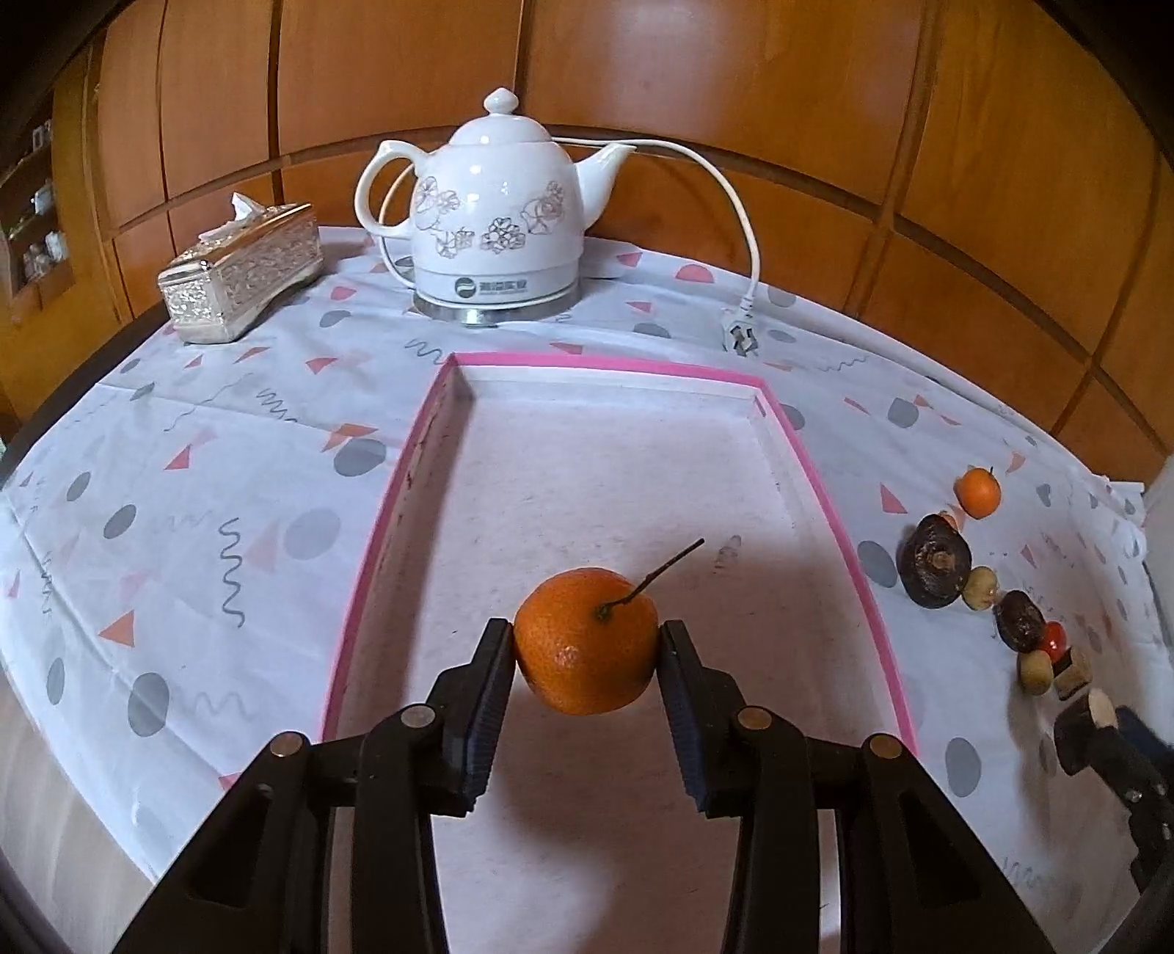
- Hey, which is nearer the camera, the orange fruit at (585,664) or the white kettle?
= orange fruit
